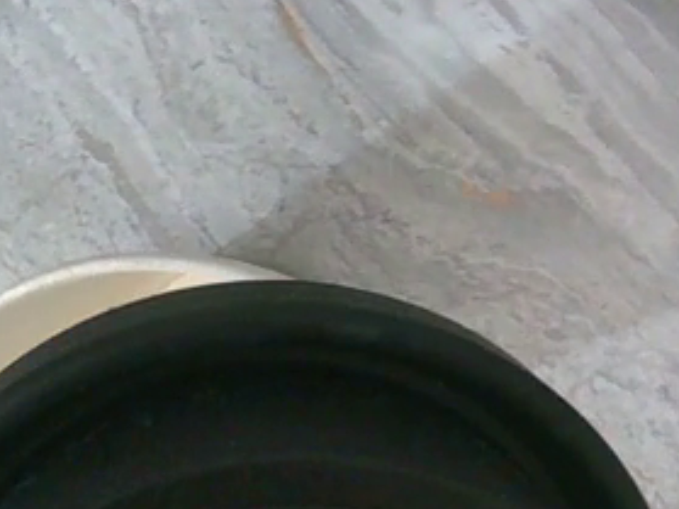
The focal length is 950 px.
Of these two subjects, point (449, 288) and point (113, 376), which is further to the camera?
point (449, 288)

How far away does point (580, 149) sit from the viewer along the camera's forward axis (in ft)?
0.787

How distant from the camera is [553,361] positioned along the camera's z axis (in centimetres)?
24.5

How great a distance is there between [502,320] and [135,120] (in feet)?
0.345

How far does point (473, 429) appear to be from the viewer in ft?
0.293

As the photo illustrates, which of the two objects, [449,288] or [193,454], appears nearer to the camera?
[193,454]

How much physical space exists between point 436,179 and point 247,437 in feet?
0.558

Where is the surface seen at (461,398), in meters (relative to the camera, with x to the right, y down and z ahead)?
(0.011, 0.014, 0.090)

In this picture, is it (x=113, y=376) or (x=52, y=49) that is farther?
(x=52, y=49)

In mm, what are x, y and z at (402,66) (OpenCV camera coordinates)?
(15, -45, 238)

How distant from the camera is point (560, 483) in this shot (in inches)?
3.70

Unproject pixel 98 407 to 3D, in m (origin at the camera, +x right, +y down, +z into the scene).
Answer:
(-0.022, 0.014, 0.085)

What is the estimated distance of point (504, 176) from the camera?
24.1 centimetres

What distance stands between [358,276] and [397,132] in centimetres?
3.7

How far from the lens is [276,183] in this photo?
0.242m

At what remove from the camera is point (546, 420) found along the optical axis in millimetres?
91

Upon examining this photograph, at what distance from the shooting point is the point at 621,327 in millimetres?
244

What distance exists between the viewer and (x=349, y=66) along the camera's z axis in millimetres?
238

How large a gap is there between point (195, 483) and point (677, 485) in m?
0.206

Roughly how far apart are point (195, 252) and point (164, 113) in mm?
35

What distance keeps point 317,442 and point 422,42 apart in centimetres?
17.5
